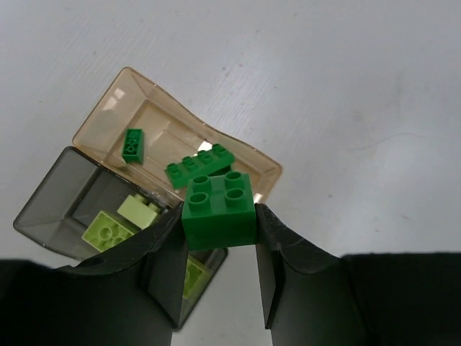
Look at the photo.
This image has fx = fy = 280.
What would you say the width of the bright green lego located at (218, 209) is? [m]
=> ~0.031 metres
